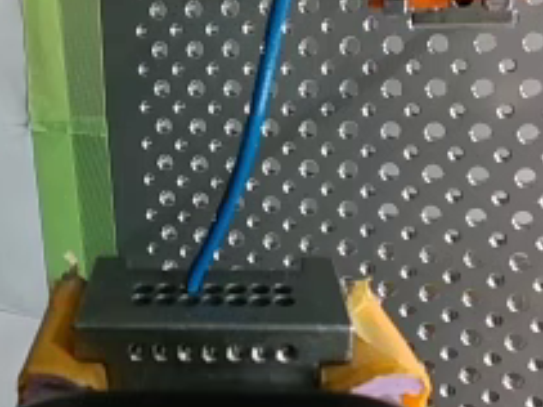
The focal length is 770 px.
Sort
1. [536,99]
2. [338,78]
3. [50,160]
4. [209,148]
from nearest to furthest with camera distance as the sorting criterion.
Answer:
[536,99] → [338,78] → [209,148] → [50,160]

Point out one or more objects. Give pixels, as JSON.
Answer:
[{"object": "blue cable", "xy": [258, 114]}, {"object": "connector", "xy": [214, 307]}]

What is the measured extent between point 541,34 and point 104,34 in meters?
0.22

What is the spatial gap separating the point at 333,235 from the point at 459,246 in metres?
0.06

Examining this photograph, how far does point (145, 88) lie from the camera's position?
1.348 feet

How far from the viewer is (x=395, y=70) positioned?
1.217ft

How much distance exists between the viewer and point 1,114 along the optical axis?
445 millimetres

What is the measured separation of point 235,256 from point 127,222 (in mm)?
66

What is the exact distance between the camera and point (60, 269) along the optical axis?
457 millimetres

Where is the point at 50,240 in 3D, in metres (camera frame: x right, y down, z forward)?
(-0.132, 0.022, 0.454)

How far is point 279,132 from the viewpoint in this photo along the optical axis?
0.40 meters

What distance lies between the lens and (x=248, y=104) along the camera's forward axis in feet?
1.30

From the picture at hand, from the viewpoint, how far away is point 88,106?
16.69 inches

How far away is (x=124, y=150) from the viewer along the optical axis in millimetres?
424

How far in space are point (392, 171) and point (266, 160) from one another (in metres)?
0.06

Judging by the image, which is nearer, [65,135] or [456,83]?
[456,83]

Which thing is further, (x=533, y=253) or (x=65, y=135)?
(x=65, y=135)

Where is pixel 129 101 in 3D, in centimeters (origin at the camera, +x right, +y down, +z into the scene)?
(-7.7, -5.5, 41.5)
